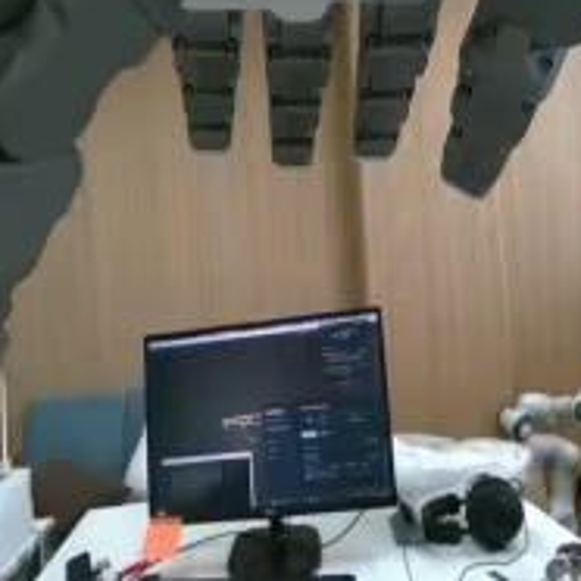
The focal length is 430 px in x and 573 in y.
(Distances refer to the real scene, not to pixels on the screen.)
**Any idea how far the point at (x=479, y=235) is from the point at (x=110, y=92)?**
~2.35m

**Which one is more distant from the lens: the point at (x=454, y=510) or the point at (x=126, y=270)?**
the point at (x=126, y=270)

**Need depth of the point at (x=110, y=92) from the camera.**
~2.64m

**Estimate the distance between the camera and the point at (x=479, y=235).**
~2.62m

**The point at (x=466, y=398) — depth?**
~2.57m

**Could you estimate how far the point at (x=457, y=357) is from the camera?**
~2.57m

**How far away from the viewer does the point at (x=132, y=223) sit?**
~2.62m

